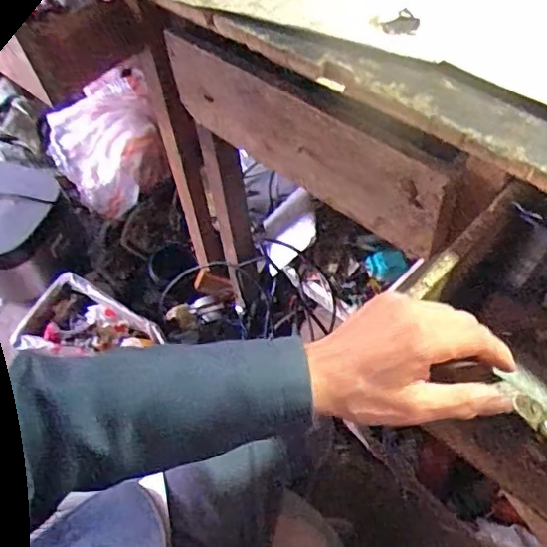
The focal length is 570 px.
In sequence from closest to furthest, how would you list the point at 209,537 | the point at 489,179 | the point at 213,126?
the point at 489,179, the point at 209,537, the point at 213,126

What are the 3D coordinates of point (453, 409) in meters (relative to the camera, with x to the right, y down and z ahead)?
(0.118, 0.089, 0.378)

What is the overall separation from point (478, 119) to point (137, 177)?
90.2 cm

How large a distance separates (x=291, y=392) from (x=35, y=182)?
95.9 cm

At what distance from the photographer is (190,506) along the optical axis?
578mm

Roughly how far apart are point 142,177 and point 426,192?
0.81 meters

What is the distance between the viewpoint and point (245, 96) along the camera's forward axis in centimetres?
63.2

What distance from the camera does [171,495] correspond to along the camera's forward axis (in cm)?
57.2

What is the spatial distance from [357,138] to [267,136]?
0.13 m

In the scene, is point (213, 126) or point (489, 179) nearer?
point (489, 179)

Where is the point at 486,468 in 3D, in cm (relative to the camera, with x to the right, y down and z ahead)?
(17.6, 16.1, 47.3)

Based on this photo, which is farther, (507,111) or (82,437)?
(507,111)

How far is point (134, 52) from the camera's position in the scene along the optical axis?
2.403ft

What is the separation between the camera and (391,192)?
1.914 ft

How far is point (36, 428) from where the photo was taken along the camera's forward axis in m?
0.38

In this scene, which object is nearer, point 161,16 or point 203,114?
point 161,16

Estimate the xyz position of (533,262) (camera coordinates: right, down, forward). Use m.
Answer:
(0.239, -0.010, 0.527)

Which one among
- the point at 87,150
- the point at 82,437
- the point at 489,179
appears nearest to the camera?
the point at 82,437

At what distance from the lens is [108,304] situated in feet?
3.68

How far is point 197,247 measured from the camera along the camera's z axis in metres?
1.24

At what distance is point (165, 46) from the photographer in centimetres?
66.1

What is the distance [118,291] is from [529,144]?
3.256 feet

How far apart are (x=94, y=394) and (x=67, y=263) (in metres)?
0.95
